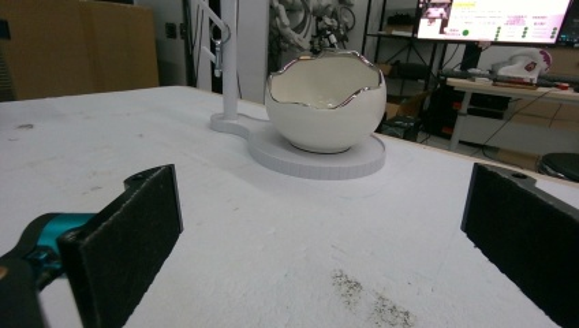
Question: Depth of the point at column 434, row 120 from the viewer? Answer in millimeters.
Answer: 2417mm

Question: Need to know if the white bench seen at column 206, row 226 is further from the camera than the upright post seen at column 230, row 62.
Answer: Nope

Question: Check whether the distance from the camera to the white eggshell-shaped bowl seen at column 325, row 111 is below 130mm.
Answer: Nope

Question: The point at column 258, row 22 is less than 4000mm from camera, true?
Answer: Yep

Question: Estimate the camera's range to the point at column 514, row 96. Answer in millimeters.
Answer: 1118mm

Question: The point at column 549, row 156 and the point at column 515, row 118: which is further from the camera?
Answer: The point at column 515, row 118

